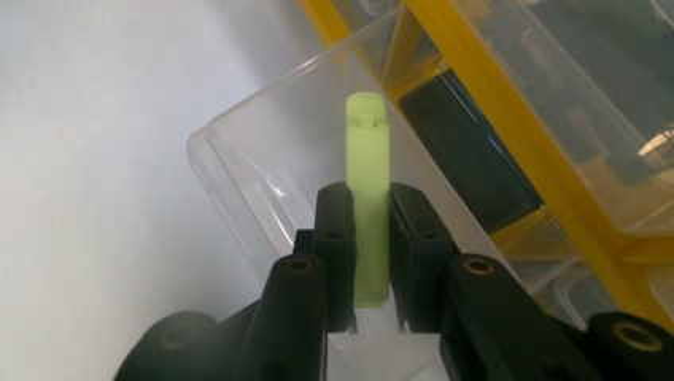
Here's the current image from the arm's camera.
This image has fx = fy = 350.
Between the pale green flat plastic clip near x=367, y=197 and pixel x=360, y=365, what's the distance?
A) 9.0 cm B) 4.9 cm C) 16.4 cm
C
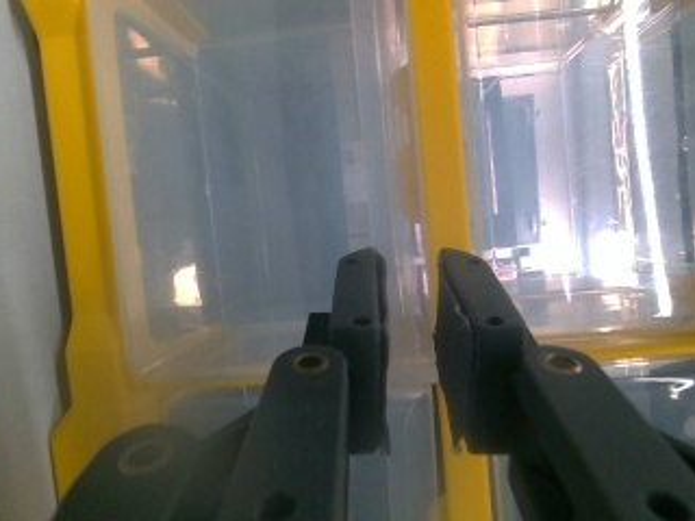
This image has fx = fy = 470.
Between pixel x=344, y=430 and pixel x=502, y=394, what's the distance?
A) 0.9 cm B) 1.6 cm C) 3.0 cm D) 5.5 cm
C
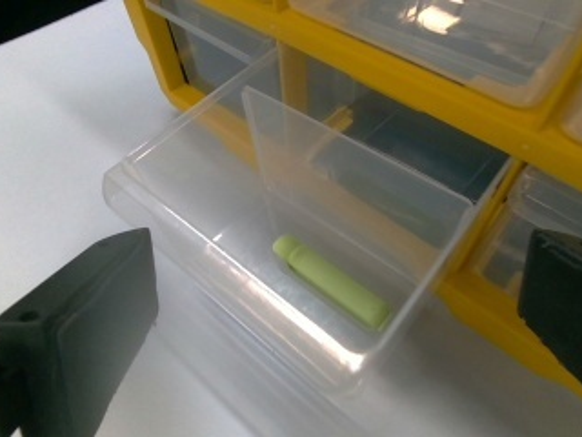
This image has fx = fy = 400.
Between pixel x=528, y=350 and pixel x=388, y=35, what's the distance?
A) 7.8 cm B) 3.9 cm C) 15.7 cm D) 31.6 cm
C
